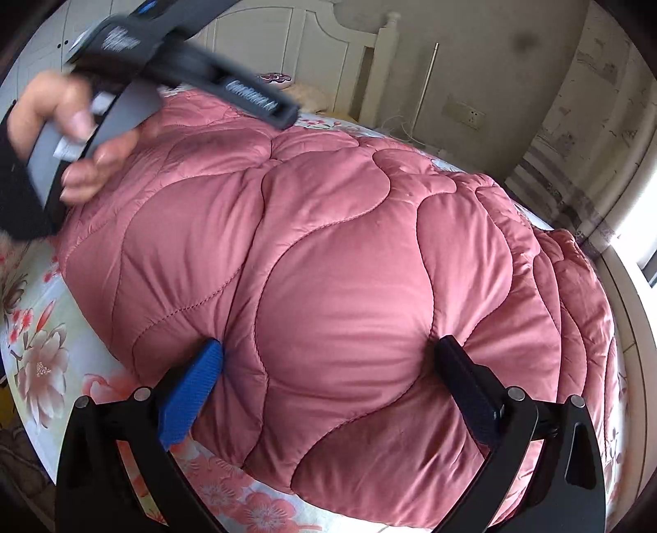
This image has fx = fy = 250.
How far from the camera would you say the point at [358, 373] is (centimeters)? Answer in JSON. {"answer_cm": 9.1}
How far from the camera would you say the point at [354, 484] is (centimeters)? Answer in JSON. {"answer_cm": 6.9}
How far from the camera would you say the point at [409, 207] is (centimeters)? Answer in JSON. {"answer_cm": 13.3}
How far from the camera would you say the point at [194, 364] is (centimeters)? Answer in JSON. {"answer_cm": 8.1}
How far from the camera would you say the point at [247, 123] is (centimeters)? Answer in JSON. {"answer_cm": 23.7}
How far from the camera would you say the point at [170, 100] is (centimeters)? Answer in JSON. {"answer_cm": 20.1}
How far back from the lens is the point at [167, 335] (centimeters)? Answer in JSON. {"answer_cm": 9.7}
